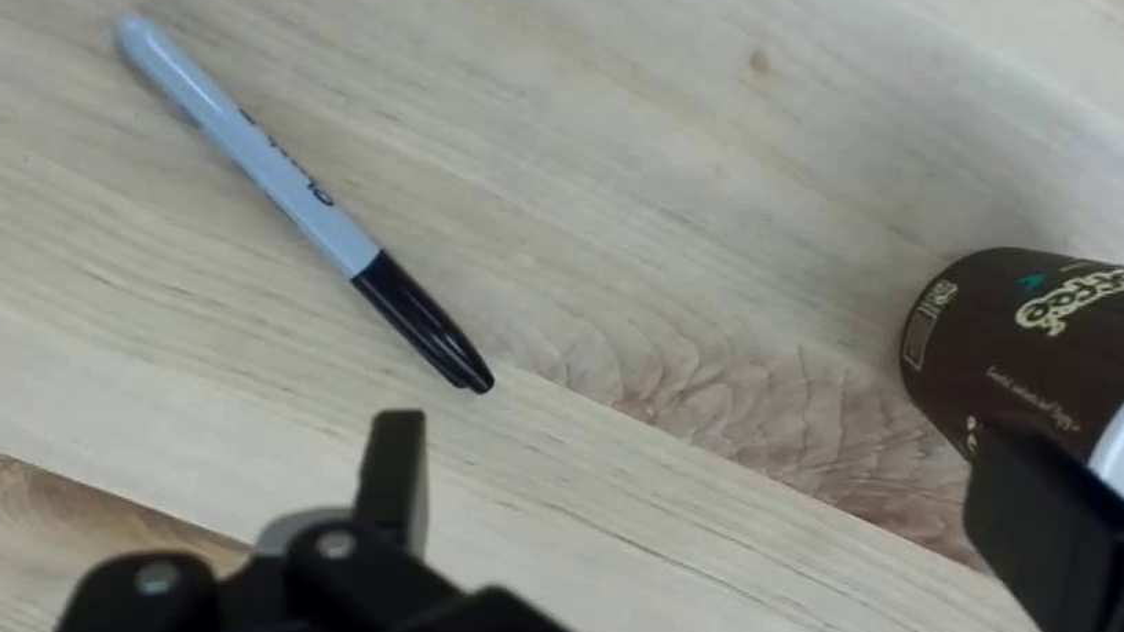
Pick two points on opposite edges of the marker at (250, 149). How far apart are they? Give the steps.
Physical size ≈ 13.8 cm
Endpoints: (120, 19), (489, 388)
Size in the image = sqrt((489 - 120)^2 + (388 - 19)^2) = 522 px
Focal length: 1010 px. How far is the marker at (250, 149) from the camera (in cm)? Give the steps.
Depth = focal length * physical size / size in the image = 1010 * 13.8 / 522 = 26.7 cm
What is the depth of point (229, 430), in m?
0.297
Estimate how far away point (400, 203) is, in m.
0.283
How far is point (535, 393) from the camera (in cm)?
30.5
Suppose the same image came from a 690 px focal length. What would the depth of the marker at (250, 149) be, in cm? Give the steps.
Depth = focal length * physical size / size in the image = 690 * 13.8 / 522 = 18.2 cm
